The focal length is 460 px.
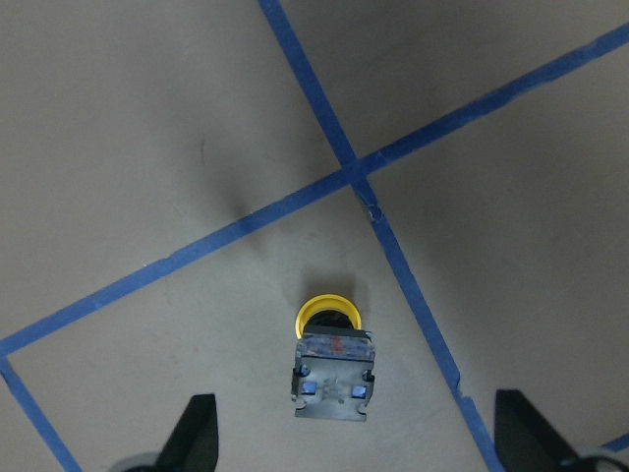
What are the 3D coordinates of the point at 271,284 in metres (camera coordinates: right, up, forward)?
(-0.027, -0.028, 0.272)

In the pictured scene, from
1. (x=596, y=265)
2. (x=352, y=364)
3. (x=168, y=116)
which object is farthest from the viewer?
(x=596, y=265)

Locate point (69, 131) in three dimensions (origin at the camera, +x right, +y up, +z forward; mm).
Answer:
(-138, 59, 253)

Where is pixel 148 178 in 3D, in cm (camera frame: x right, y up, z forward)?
(-9.6, 3.4, 25.9)

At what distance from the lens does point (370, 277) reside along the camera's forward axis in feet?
0.893

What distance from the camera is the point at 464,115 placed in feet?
0.841

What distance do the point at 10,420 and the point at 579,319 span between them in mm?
360

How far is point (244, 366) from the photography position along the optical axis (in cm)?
28.1

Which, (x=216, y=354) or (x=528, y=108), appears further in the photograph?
(x=216, y=354)

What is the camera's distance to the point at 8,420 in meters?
0.284

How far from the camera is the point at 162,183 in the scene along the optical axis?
0.260 m

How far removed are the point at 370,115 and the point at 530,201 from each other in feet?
0.349

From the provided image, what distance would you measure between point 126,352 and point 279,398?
3.86 inches

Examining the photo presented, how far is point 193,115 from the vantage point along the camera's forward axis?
0.253 m

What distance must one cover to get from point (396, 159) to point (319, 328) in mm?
105

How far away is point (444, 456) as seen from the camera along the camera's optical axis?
29.5 cm

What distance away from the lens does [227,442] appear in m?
0.290

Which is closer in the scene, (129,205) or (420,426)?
(129,205)

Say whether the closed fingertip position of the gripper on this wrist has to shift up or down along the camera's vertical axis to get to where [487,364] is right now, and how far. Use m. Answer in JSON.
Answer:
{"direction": "down", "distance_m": 0.021}

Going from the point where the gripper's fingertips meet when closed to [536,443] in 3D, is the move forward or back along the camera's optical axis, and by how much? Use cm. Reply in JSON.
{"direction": "back", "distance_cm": 4.4}

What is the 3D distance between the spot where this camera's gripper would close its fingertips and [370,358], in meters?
0.049

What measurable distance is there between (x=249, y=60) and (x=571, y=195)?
0.656 ft

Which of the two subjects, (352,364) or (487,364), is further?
(487,364)

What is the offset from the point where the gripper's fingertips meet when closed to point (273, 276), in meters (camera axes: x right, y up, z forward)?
(-0.038, 0.034, 0.111)

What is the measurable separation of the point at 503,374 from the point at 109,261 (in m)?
0.250

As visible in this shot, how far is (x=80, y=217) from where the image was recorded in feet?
0.861

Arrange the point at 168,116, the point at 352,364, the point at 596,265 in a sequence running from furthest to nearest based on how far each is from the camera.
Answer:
the point at 596,265 > the point at 168,116 > the point at 352,364
